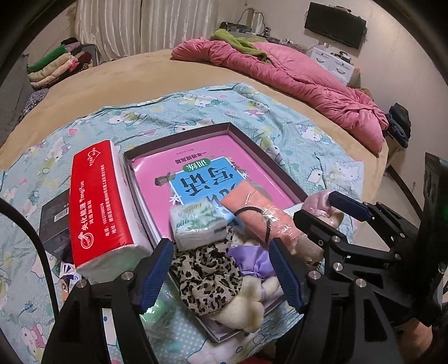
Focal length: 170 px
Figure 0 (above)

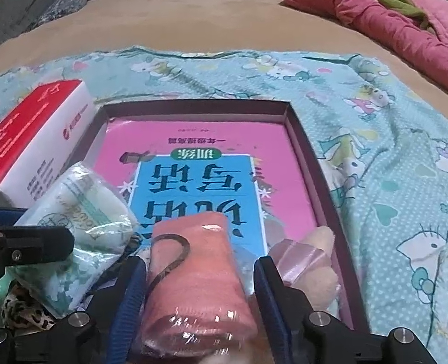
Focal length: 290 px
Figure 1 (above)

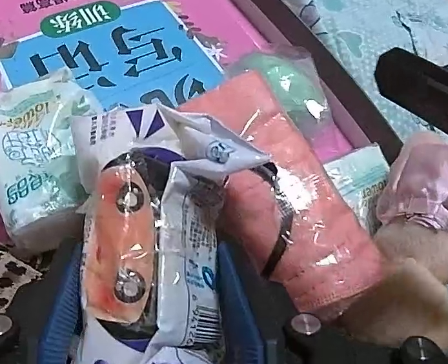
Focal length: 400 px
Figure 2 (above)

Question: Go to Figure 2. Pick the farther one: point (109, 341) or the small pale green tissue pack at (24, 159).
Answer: The small pale green tissue pack at (24, 159)

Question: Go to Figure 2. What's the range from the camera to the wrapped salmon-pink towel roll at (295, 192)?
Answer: 13.3 centimeters

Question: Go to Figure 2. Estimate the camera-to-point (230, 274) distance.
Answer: 10.6 centimeters

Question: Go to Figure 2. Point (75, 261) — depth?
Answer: 10.2 centimeters

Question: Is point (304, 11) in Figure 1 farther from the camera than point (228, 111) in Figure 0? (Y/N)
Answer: Y

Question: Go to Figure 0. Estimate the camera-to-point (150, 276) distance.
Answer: 7.4 centimeters

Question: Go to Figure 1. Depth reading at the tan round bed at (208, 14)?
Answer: 83.7 centimeters

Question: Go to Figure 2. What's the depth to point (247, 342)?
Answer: 8.4 centimeters

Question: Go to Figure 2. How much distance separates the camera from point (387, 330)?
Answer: 13.8 centimeters

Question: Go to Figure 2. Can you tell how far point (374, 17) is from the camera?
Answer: 31.2 centimeters

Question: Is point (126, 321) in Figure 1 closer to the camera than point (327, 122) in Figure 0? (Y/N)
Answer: Y

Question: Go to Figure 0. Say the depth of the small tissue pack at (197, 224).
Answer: 17.2 centimeters

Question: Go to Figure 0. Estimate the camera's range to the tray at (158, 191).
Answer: 25.0 centimeters

